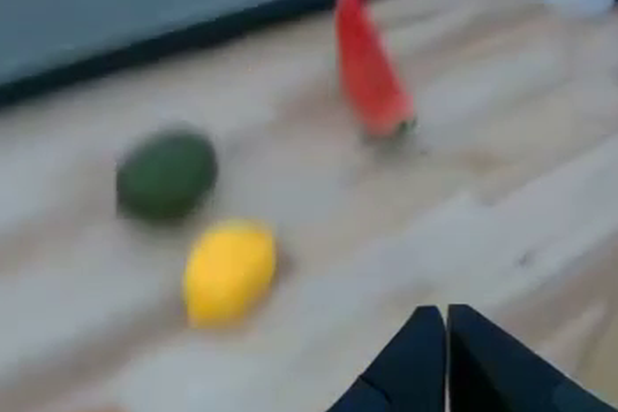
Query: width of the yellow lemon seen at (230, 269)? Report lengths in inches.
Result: 2.2 inches
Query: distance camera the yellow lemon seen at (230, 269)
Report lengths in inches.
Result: 13.7 inches
